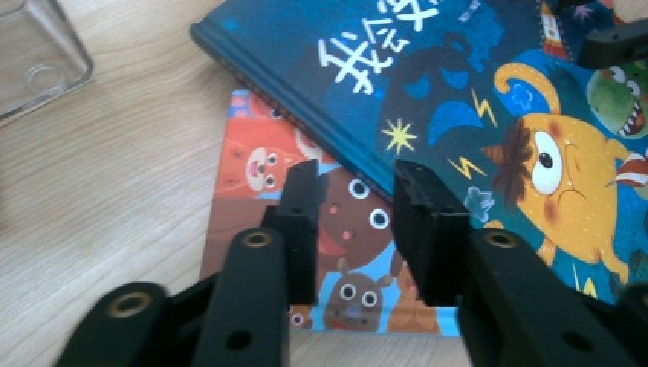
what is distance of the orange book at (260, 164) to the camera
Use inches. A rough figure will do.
It's about 5in away.
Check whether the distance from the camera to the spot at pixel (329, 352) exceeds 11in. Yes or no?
No
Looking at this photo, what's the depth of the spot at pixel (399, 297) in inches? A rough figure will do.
About 5in.
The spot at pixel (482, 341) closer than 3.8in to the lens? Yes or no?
Yes
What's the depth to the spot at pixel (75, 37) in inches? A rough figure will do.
6in from the camera.
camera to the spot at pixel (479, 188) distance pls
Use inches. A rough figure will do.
About 6in.
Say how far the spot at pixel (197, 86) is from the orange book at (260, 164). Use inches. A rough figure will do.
About 2in, straight-line.
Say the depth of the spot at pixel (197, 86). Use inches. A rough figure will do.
It's 6in away.
